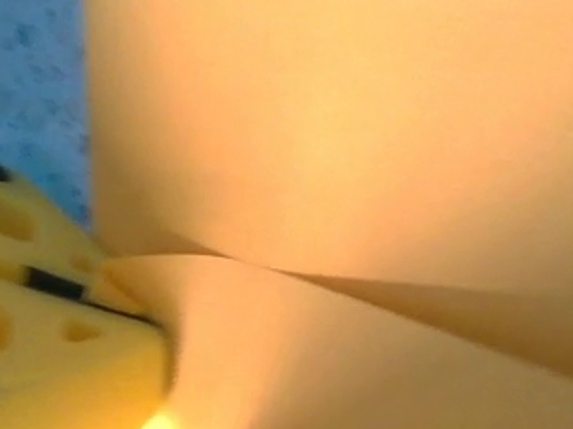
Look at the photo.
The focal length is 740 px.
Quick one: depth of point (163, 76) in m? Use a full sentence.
In this image, the depth of point (163, 76) is roughly 0.109 metres.
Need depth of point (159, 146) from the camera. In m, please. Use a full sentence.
Along the camera's viewing axis, point (159, 146) is 0.110 metres out.
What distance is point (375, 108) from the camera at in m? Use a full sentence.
The depth of point (375, 108) is 0.084 metres.
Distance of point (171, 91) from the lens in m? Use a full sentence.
Point (171, 91) lies at roughly 0.108 metres from the camera.
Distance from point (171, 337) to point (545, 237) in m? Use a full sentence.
Point (545, 237) and point (171, 337) are 0.054 metres apart.
